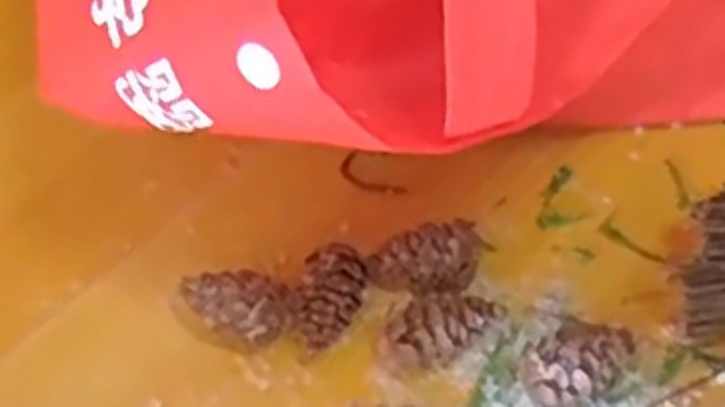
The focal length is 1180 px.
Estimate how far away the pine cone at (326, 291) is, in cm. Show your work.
Edges: (345, 243), (312, 351)
Real size ≈ 3.6 cm
Apparent size = √((345 − 312)² + (351 − 243)²) = 113 px
Depth = focal length × real size / apparent size = 1180 × 3.6 / 113 = 37.6 cm
